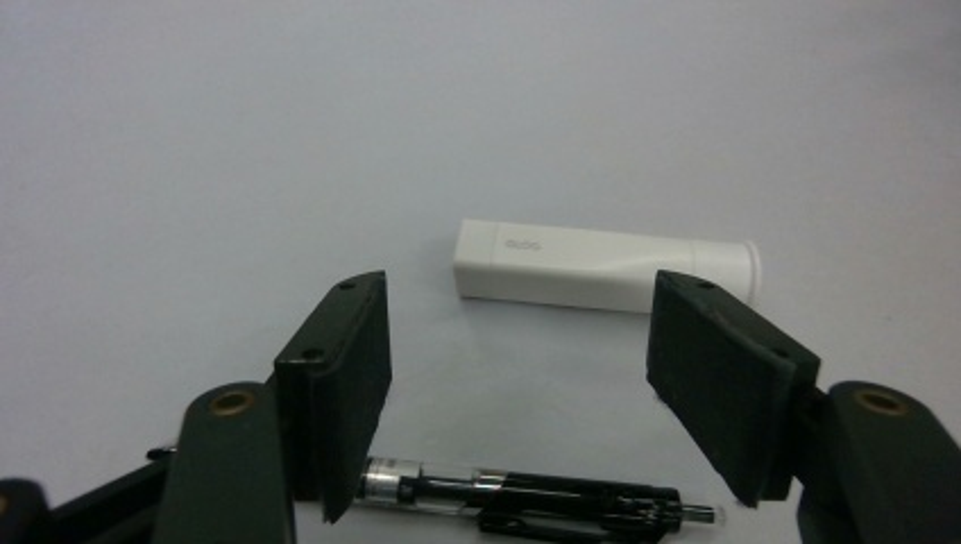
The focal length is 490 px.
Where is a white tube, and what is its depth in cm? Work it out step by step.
Location: (524, 264)
Edge pixels: (456, 258), (757, 283)
Apparent span = sqrt((757 - 456)**2 + (283 - 258)**2) = 302 px
True span ~ 8.8 cm
Distance = focal length * true span / apparent span = 490 * 8.8 / 302 = 14.3 cm
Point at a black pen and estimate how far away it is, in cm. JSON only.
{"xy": [549, 508], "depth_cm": 12.2}
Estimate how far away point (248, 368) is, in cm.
15.4
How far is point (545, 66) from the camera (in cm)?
23.8
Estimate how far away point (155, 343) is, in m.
0.159
